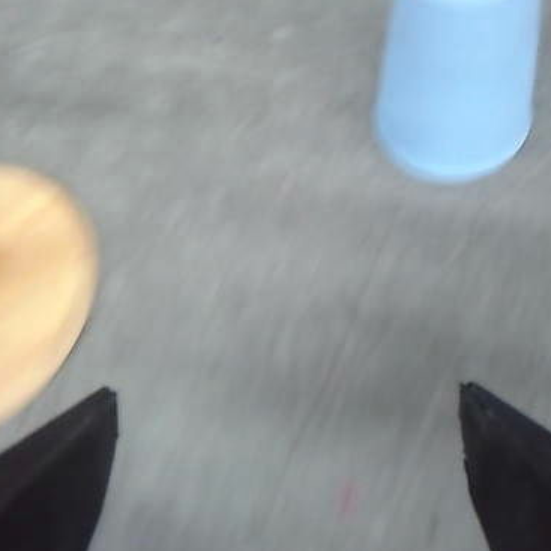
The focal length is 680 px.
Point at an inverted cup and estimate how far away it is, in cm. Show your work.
Pixel: (461, 39)
Opposite edges: (385, 35), (536, 49)
Size in the image = √((536 − 385)² + (49 − 35)²) = 152 px
Actual size ≈ 6.9 cm
Distance from the camera = focal length × actual size / size in the image = 680 × 6.9 / 152 = 30.9 cm
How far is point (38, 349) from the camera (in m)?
0.335
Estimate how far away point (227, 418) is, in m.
0.316
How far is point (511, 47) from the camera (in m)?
0.295
